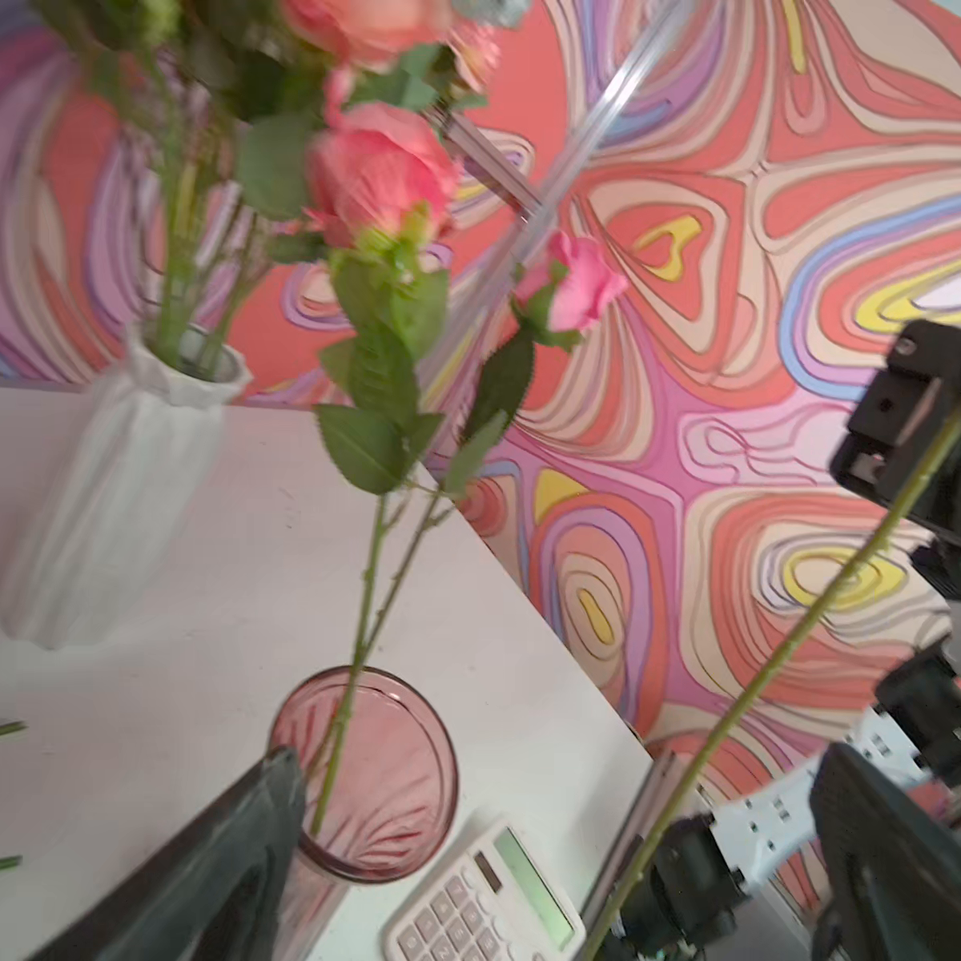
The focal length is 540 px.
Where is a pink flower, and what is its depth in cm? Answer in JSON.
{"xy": [589, 288], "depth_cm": 29.0}
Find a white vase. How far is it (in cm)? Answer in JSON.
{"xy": [98, 535], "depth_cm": 35.2}
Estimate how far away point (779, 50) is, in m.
0.756
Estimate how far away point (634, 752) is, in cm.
77.4
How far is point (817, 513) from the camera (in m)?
0.750
